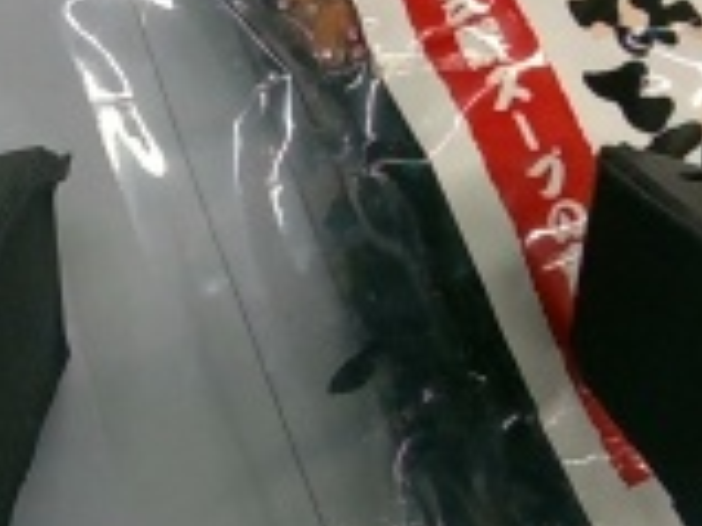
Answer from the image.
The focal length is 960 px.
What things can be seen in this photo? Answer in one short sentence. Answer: There are two black gripper jaws, a shiny plastic packet with Japanese writing, and a smooth grey surface.
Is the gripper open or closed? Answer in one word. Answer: Open
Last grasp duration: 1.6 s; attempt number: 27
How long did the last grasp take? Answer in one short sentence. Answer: The last grasp took 1.6 s.
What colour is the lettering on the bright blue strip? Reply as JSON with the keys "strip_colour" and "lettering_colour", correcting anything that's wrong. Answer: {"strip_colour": "red", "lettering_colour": "white"}
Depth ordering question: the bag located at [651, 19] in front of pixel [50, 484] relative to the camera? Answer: no
